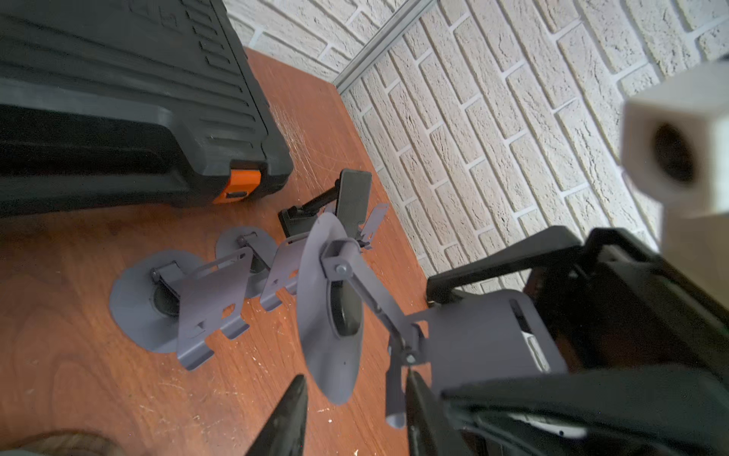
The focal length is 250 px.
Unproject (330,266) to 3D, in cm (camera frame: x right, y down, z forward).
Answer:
(-1.3, 1.4, 11.8)

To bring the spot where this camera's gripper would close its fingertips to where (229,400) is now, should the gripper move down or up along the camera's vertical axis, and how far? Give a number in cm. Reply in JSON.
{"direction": "down", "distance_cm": 9.3}

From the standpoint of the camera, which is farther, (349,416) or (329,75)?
(329,75)

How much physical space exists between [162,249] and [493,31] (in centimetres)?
69.1

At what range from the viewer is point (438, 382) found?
0.113 meters

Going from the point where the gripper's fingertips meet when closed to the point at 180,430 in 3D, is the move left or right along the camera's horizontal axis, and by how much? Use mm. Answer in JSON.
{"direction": "left", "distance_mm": 144}

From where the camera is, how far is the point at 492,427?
9.6 cm

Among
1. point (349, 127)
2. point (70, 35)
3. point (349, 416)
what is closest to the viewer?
point (70, 35)

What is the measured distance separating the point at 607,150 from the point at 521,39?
264 millimetres

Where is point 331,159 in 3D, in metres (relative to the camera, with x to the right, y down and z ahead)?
(-0.058, -0.149, 0.535)

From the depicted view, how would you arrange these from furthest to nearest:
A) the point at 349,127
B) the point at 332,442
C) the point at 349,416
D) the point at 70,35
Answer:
the point at 349,127, the point at 349,416, the point at 332,442, the point at 70,35

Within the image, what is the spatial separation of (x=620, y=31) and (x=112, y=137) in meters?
0.741

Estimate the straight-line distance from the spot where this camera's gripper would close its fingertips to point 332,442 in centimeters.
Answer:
26.9

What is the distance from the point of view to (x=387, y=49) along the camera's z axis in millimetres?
650

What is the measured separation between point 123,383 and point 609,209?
0.747 meters

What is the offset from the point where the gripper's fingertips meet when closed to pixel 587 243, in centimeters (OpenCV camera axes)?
(11.3, -4.7, 3.1)

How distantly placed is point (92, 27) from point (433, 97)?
0.598 meters

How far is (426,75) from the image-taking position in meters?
0.618

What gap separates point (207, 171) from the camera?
0.747ft

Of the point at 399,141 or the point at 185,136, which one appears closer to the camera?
the point at 185,136

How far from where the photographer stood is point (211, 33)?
292mm

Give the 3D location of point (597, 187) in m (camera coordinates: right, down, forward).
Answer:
(0.468, -0.088, 0.500)

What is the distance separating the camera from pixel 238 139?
0.262m

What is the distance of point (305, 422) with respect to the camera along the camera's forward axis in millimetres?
82

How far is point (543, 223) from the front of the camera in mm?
557

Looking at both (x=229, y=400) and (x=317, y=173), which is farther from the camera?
(x=317, y=173)

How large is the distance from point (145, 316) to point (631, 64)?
2.551ft
